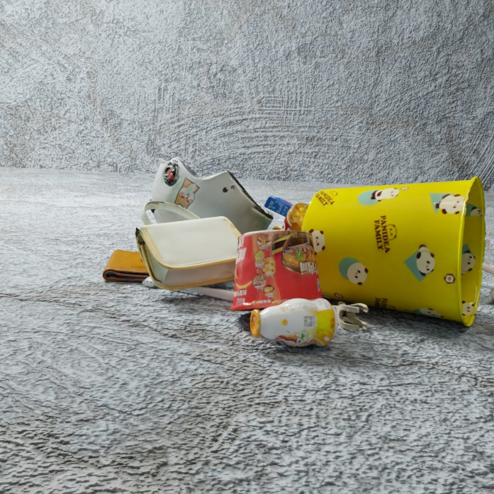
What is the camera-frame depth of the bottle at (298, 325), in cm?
83.8
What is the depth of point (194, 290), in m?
1.04
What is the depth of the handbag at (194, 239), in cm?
107.6
